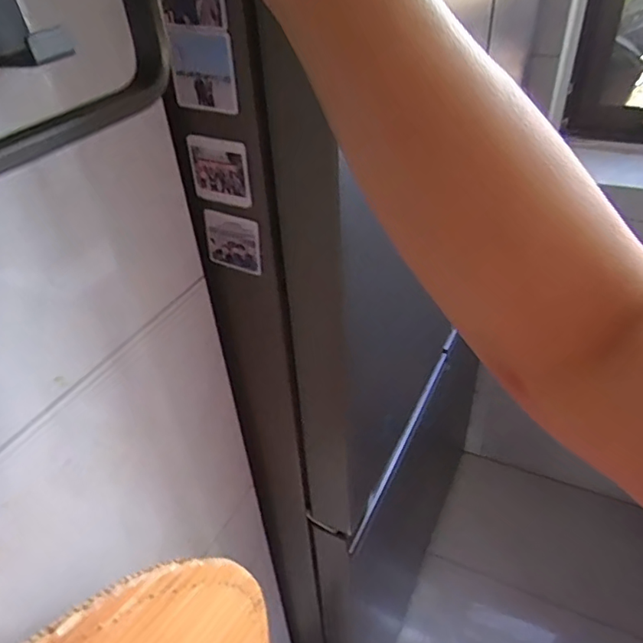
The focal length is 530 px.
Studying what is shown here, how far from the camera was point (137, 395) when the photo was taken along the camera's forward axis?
0.417m

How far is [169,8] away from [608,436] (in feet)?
1.147

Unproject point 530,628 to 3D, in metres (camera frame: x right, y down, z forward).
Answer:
(0.812, 1.193, 2.062)

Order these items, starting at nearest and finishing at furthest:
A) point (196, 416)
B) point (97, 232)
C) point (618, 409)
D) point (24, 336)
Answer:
point (618, 409), point (24, 336), point (97, 232), point (196, 416)

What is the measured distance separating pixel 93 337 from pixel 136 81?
21.4 cm

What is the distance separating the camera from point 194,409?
19.46 inches

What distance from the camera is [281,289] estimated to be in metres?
0.443

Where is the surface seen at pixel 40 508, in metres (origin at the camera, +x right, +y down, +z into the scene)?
(-0.187, 0.124, 0.351)

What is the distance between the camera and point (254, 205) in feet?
1.319

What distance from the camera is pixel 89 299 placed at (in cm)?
35.8

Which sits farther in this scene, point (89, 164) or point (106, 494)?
point (106, 494)

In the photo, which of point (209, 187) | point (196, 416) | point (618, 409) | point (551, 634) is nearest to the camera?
point (618, 409)

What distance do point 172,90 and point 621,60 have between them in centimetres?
134.9

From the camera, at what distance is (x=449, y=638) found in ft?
7.683

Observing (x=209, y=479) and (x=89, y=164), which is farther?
(x=209, y=479)

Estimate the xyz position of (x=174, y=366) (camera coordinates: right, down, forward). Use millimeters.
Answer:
(-126, 38, 452)

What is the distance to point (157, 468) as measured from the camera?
0.467 m

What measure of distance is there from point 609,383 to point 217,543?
19.18 inches

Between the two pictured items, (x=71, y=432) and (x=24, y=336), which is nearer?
(x=24, y=336)

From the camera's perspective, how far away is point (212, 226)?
43.2 centimetres

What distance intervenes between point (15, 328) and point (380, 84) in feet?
0.825

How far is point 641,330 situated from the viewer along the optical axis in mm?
204

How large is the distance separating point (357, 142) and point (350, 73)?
0.028 meters
